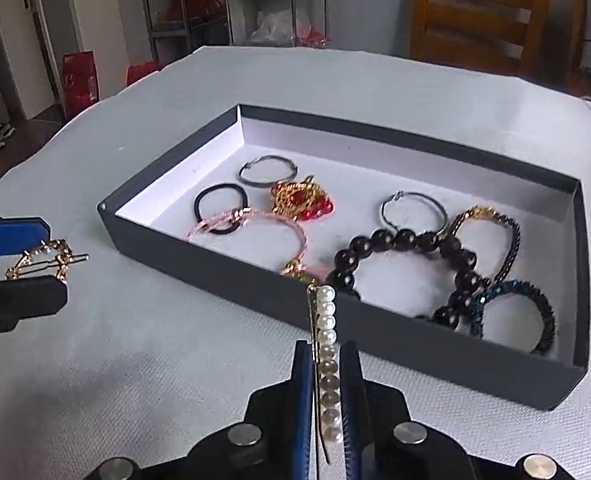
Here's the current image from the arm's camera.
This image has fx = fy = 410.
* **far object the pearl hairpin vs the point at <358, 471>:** the pearl hairpin
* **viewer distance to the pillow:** no pillow in view
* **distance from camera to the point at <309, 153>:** 351 mm
